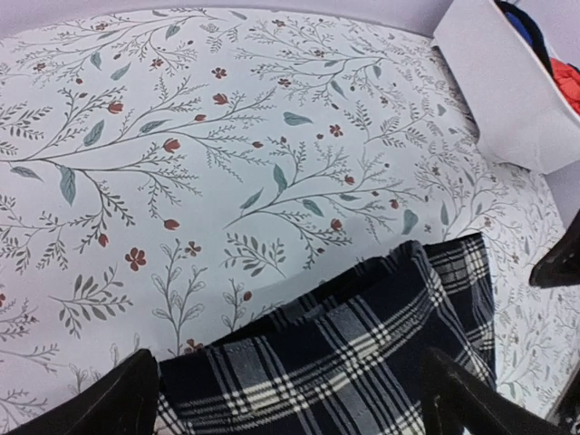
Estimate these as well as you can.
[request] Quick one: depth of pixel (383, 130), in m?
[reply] 0.351m
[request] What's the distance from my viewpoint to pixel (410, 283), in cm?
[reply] 19.9cm
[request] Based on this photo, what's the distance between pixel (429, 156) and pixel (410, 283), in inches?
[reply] 8.9in
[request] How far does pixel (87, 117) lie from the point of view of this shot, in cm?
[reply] 24.1cm
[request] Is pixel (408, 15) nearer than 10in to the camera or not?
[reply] No
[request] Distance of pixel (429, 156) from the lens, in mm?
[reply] 363mm
